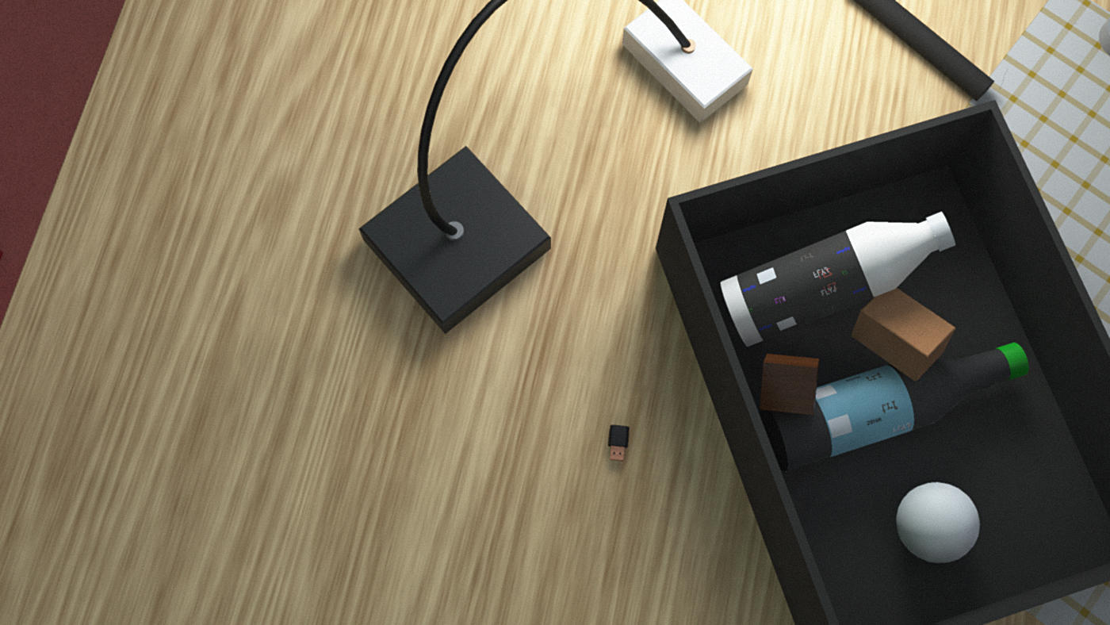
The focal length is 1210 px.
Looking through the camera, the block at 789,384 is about 98.8 cm away.
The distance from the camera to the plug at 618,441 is 106.2 cm.
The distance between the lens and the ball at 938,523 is 98.4 cm.
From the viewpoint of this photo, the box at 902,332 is 100.5 cm away.
